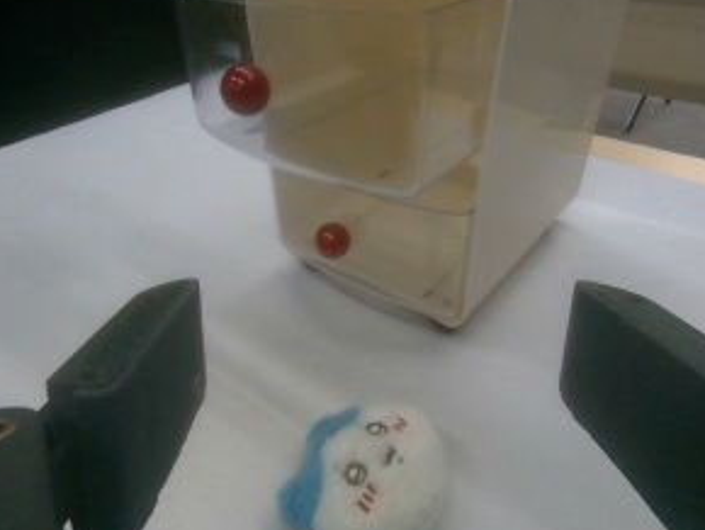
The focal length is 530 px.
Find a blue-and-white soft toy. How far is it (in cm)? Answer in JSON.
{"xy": [363, 494], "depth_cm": 17.6}
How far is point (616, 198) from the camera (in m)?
0.383
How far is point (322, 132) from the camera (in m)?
0.182
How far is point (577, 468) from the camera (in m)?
0.215
